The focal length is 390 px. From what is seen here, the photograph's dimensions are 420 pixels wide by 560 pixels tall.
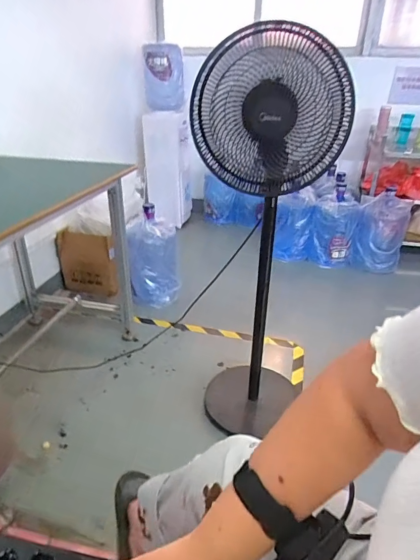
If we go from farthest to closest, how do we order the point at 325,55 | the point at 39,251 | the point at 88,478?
the point at 39,251 → the point at 88,478 → the point at 325,55

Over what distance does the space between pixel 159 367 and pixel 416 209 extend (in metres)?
1.879

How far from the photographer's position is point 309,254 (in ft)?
8.019

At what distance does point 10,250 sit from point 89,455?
86.2 cm

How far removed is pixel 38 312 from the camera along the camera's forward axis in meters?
1.840

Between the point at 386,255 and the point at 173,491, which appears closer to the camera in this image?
the point at 173,491

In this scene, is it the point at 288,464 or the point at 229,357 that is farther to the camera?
the point at 229,357

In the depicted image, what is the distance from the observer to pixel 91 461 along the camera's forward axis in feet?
4.142

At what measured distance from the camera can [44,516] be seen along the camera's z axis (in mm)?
1046

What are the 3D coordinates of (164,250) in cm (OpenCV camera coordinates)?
(-22.2, -14.1, 189.7)

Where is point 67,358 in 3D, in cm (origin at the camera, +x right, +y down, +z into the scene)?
(-61.7, 33.9, 168.8)

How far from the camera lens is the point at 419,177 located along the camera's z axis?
2.432m

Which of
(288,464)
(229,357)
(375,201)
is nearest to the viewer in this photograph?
(288,464)

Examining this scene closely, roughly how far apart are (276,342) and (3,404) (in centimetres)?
108.0

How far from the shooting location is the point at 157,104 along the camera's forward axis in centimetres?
242.1

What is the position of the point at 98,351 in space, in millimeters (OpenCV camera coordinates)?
(-503, 324, 1758)

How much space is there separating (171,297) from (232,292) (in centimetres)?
53.5

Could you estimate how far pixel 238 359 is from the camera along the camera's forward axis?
5.621ft

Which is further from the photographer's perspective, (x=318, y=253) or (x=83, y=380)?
(x=318, y=253)

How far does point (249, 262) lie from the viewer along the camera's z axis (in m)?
1.432

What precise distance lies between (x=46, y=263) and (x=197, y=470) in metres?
1.669

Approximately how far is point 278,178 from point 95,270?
4.844 ft

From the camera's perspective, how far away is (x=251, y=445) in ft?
1.943
